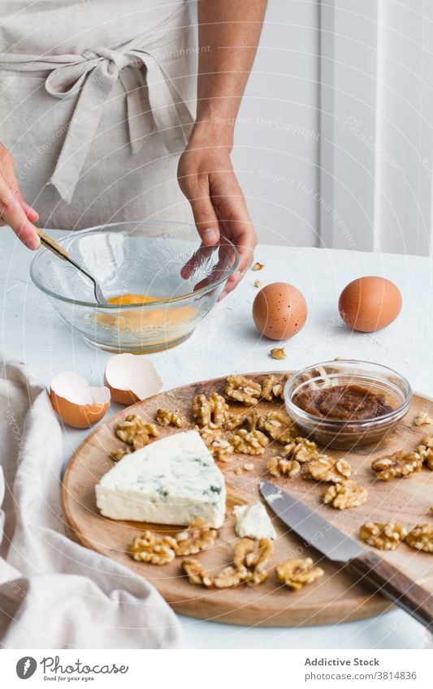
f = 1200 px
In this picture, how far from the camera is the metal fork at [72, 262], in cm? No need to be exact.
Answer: 109 cm
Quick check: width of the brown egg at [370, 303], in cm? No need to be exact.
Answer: 5 cm
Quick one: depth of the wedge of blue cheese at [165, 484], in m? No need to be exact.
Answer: 0.88 m
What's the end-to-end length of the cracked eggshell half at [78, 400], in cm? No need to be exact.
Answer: 5 cm
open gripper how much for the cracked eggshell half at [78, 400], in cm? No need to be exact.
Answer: 4 cm
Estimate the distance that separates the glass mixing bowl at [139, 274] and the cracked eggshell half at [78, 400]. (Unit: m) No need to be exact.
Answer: 0.23 m
